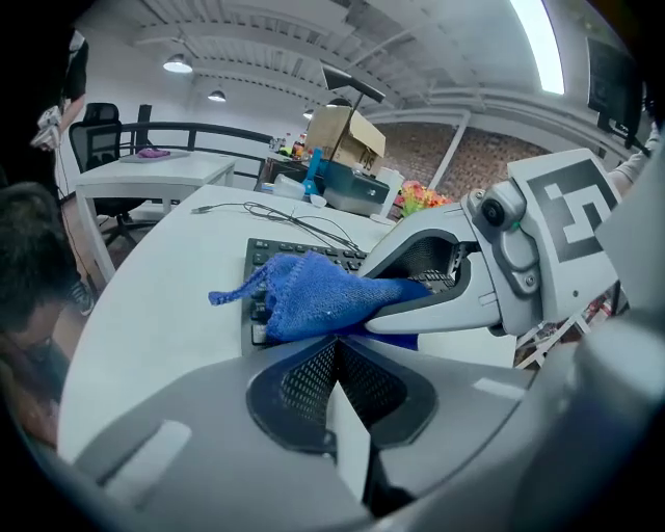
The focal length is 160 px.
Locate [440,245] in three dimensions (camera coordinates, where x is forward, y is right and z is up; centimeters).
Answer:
(11.1, 8.4, 1.3)

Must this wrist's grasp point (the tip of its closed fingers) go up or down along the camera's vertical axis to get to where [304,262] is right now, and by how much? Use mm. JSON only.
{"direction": "up", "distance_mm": 53}

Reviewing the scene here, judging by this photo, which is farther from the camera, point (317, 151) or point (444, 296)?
point (317, 151)

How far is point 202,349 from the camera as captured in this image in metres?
0.085

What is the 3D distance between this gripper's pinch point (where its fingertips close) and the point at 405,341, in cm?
5.1

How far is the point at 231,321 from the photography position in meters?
0.113

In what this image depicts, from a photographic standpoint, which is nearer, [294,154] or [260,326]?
[260,326]

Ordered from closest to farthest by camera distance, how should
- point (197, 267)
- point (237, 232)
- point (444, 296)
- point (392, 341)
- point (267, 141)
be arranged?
1. point (444, 296)
2. point (392, 341)
3. point (197, 267)
4. point (237, 232)
5. point (267, 141)

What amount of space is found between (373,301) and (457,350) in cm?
20.0

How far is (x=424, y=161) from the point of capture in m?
2.128

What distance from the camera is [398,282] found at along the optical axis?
123 millimetres

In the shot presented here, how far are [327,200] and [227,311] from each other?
0.531 meters

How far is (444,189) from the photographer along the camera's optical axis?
1891mm

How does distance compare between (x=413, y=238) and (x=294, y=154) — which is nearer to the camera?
(x=413, y=238)

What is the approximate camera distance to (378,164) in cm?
101.6

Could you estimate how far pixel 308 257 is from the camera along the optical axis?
10.7cm

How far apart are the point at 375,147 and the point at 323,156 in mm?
346

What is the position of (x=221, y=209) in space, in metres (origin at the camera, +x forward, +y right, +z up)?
(0.247, -0.209, 0.098)

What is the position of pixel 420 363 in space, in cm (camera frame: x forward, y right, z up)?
(5.9, 3.9, -4.6)

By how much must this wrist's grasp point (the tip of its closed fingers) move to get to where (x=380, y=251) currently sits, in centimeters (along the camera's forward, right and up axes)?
(1.7, 3.1, 6.2)

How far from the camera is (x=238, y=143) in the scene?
281.7 centimetres

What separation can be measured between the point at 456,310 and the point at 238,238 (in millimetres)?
254

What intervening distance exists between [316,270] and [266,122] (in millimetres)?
4810

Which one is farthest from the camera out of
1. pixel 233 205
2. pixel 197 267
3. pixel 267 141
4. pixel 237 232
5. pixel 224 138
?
pixel 224 138

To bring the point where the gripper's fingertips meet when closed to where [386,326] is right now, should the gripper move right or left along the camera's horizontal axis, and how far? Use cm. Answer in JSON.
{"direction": "right", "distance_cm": 2.8}

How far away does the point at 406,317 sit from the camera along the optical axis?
9.8 cm

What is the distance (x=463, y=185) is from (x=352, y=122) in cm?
196.2
